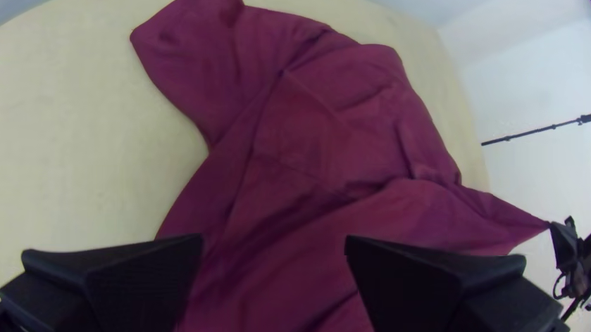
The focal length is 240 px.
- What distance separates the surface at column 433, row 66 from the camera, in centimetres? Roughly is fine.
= 47
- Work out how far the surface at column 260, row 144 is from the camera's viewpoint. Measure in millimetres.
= 205
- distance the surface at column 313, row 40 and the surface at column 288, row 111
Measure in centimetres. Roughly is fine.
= 11
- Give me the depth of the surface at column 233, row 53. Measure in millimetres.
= 206
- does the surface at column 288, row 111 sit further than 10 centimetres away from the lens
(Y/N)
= Y
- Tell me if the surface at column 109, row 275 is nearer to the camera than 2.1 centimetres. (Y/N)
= N
